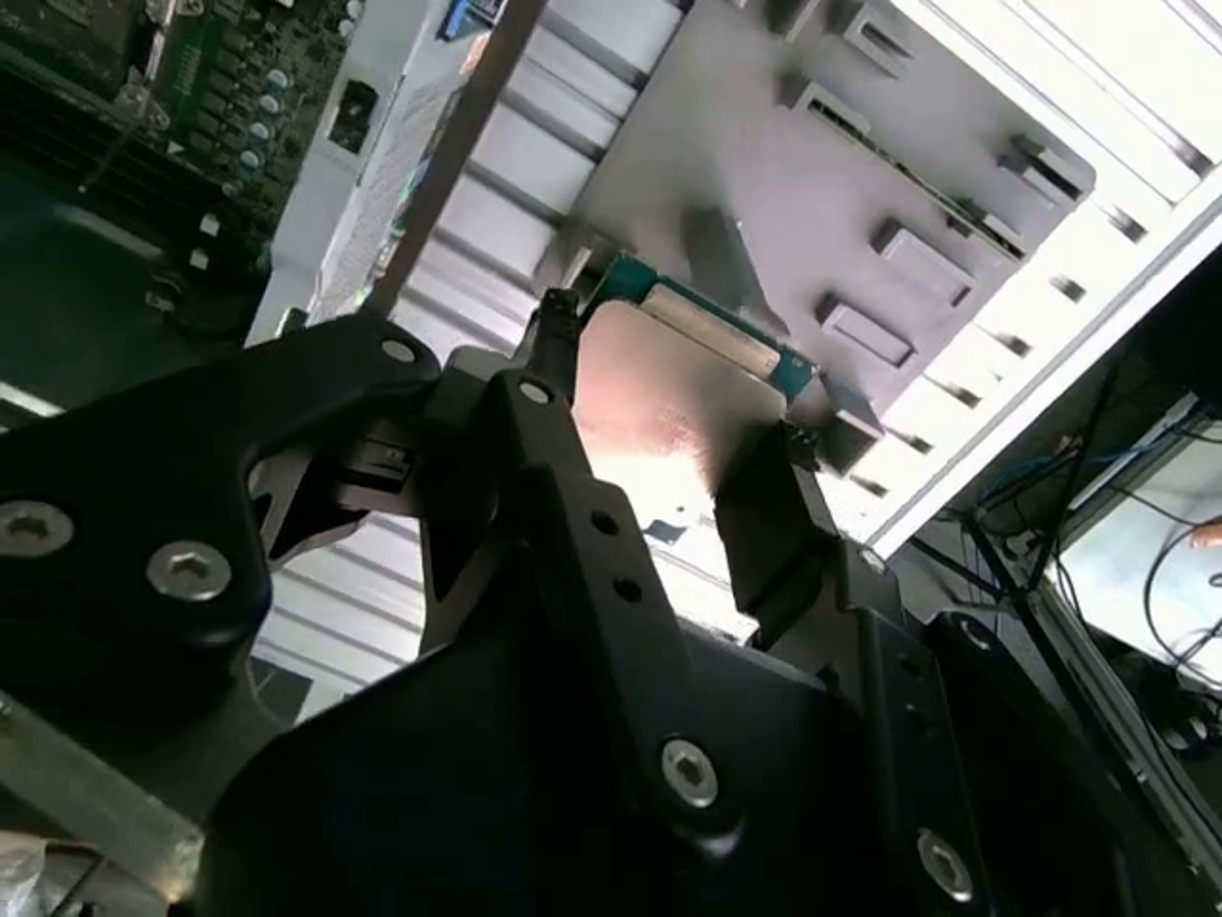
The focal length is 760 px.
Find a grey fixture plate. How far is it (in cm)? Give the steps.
Pixel: (722, 134)
Opposite edges: (638, 99), (983, 303)
Apparent size = √((983 - 638)² + (303 - 99)²) = 401 px
True size ≈ 21.5 cm
Distance = focal length · true size / apparent size = 760 · 21.5 / 401 = 40.7 cm
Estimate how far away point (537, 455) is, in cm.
9.5
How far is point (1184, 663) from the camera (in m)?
1.578
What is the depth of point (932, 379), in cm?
45.0
